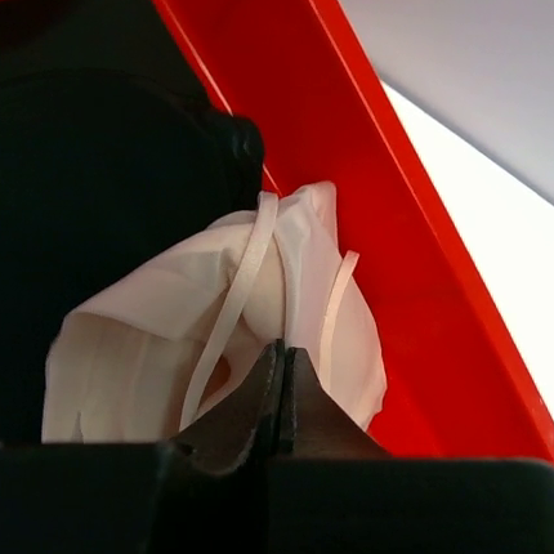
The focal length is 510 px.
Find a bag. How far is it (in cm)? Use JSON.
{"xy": [151, 353], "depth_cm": 16.1}
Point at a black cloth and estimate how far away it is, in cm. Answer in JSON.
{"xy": [45, 183], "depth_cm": 17.4}
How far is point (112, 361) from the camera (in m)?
0.16
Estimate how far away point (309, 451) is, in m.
0.07
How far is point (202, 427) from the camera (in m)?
0.09
